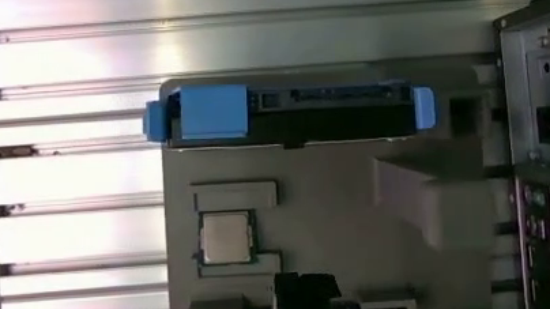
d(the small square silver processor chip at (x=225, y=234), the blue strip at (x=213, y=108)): 16.5 centimetres
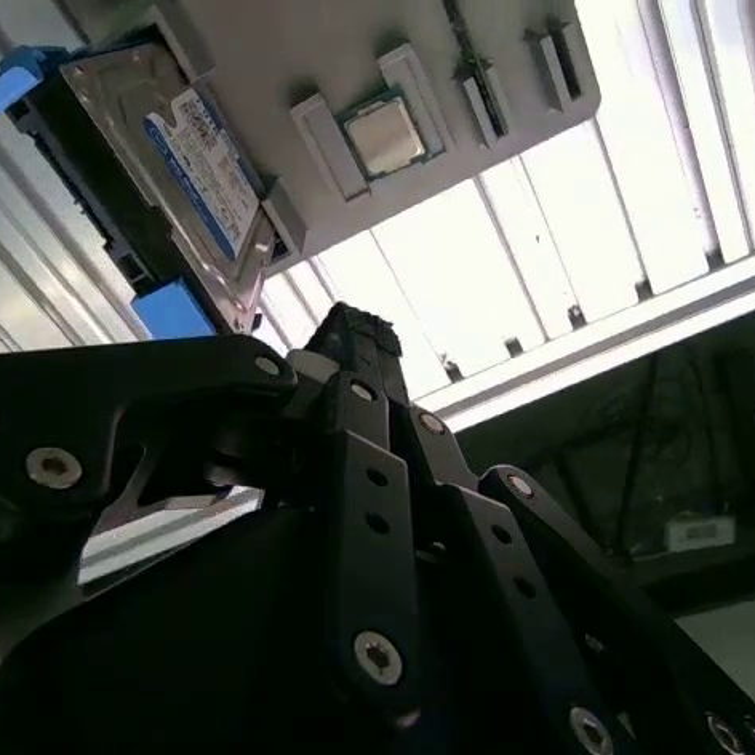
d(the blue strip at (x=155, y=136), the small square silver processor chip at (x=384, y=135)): 13.5 centimetres
